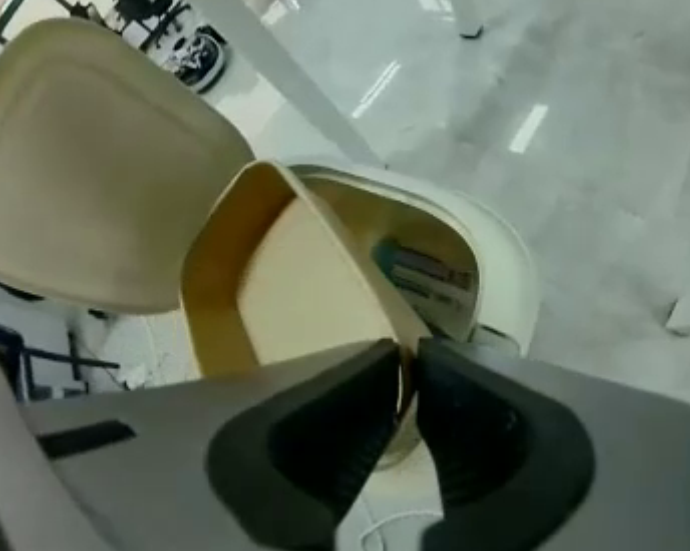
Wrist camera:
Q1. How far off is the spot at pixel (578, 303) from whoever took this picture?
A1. 0.453 metres

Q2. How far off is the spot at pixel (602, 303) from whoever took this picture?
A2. 0.429 metres

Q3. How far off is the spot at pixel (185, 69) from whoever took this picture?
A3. 1.416 metres

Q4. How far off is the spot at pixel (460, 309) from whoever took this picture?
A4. 0.439 metres

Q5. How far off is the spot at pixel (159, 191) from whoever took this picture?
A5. 0.225 metres

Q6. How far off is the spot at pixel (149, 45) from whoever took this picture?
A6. 2.936 metres

